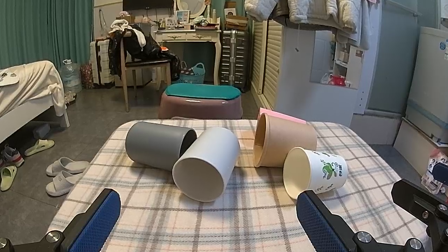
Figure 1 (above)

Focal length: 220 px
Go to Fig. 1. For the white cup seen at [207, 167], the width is six centimetres.
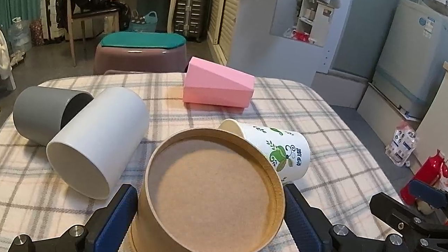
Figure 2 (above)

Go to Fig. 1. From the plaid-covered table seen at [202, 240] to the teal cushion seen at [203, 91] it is seventy-one centimetres.
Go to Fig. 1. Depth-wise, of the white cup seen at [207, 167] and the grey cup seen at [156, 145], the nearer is the white cup.
